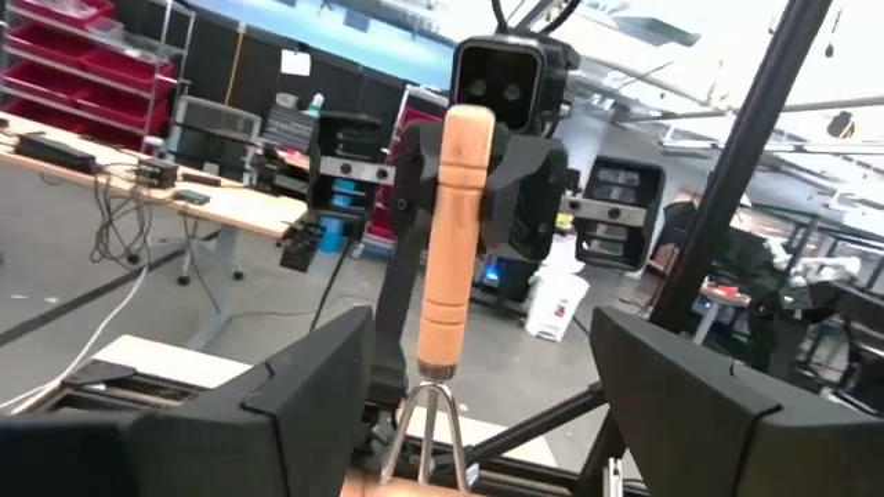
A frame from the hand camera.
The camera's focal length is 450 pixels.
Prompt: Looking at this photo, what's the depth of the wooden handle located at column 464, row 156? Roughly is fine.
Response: Depth: 15 cm.

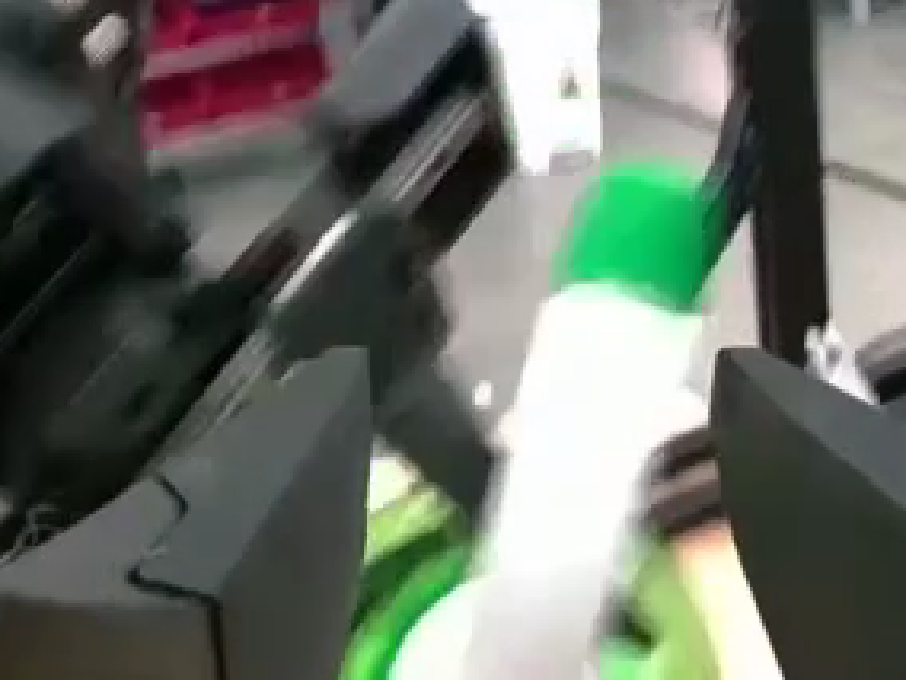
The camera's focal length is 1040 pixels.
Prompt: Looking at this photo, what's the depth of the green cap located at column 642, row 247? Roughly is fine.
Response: Depth: 11 cm.

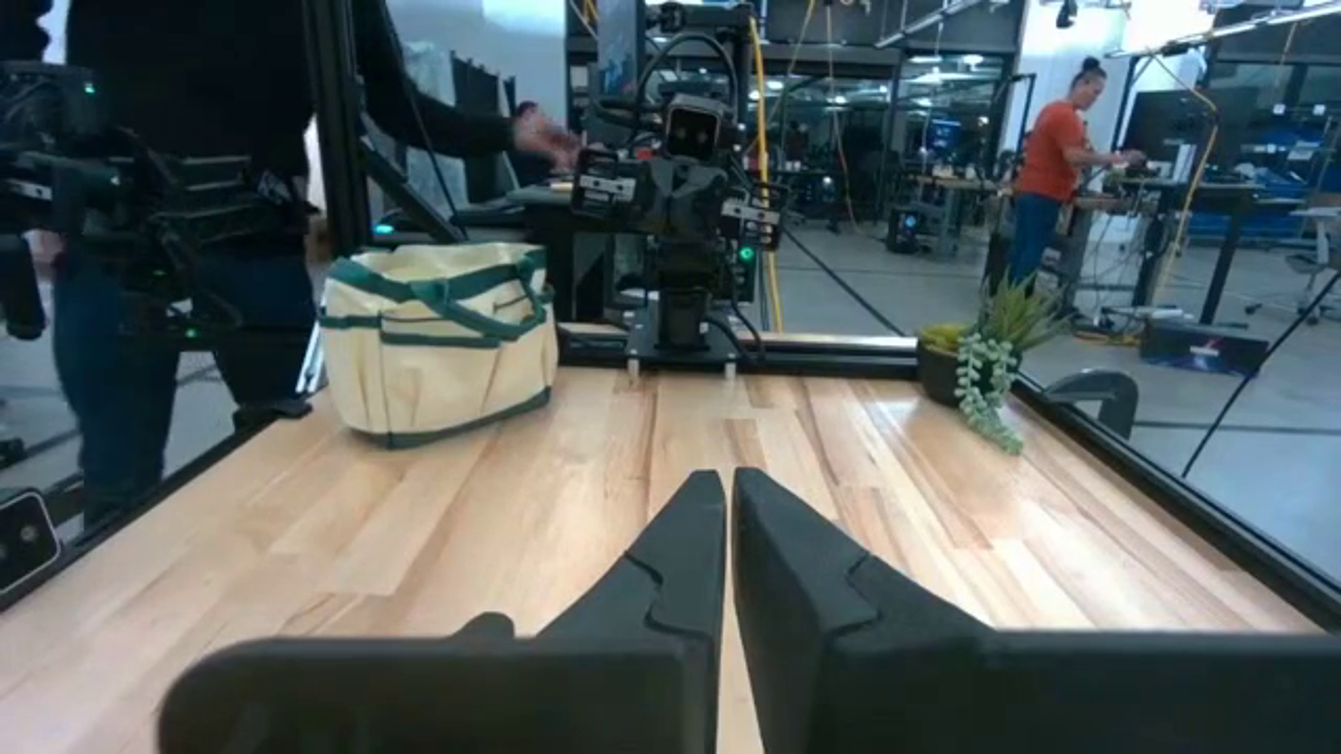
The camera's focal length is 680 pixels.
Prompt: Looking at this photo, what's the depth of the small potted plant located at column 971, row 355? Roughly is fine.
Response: Depth: 65 cm.

